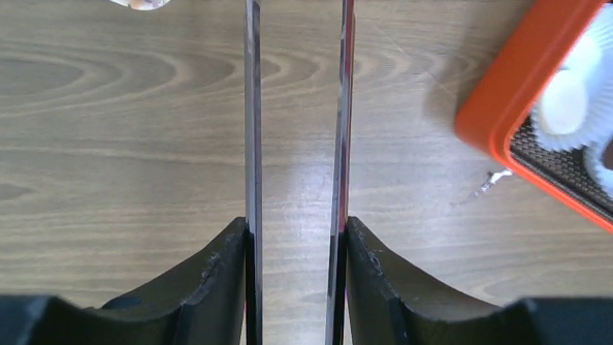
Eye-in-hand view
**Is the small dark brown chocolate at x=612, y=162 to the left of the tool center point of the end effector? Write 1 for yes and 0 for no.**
0

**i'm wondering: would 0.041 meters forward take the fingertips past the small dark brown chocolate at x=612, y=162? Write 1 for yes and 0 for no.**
0

